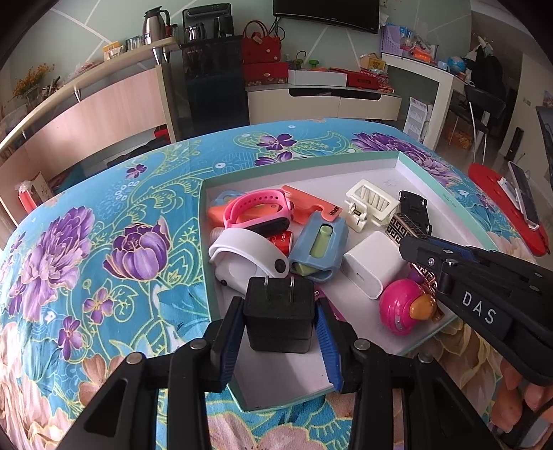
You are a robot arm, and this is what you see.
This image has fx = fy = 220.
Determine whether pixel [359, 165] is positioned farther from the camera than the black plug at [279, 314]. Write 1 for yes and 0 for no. 1
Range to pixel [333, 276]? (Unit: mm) approximately 161 millimeters
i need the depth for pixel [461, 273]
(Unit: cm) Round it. approximately 7 centimeters
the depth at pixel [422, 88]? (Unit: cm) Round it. approximately 161 centimeters
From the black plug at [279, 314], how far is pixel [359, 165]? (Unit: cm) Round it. approximately 25 centimeters
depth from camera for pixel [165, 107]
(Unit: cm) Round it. approximately 76 centimeters
